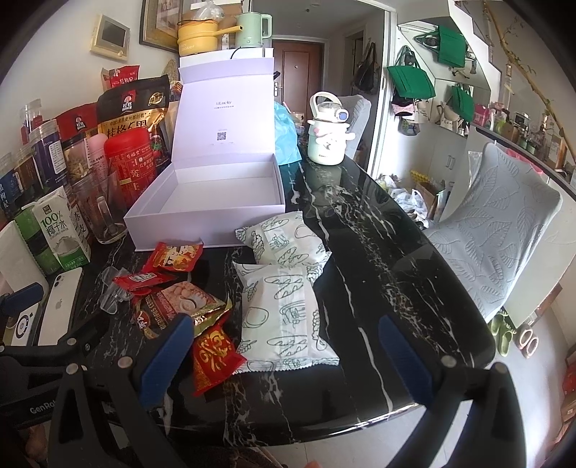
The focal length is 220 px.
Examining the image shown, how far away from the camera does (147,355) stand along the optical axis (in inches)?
2.63

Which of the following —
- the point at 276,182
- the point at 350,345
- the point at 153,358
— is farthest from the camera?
the point at 276,182

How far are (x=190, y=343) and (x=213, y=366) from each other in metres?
0.062

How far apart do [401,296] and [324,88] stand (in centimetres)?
408.6

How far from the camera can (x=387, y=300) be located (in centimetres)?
22.6

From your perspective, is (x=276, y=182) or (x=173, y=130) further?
(x=173, y=130)

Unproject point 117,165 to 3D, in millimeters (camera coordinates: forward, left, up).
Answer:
(299, 308, 155)

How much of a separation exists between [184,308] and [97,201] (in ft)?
0.709

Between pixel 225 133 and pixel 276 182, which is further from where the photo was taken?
pixel 225 133

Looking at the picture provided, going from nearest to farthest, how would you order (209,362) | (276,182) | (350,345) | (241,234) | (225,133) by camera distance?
(209,362), (350,345), (241,234), (276,182), (225,133)

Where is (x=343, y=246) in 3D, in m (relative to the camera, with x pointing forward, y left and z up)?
(0.295, -0.079, 0.004)

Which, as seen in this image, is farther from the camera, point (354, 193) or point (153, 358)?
point (354, 193)

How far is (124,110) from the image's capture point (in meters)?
0.333

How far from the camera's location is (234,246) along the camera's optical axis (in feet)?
0.938

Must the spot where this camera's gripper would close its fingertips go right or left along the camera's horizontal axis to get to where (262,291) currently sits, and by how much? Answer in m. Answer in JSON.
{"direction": "left", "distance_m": 0.019}

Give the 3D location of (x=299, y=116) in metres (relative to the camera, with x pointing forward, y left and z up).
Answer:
(0.914, -0.066, 0.628)

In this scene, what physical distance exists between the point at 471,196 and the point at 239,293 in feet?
3.246

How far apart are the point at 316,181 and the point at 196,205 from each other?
0.251 meters

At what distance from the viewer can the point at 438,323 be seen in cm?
19.7

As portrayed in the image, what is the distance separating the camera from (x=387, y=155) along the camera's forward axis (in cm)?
195.5

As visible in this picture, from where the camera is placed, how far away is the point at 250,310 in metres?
0.172

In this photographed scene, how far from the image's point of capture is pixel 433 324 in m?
0.197

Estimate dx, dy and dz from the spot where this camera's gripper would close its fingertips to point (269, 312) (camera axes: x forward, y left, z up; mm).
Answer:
(37, 14, -12)

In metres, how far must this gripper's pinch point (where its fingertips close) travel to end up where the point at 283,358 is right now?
0.061

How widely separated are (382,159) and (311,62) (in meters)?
2.606

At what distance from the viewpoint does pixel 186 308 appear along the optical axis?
0.561 ft

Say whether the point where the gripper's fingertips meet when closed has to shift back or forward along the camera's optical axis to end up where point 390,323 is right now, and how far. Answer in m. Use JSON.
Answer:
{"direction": "back", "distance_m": 0.036}
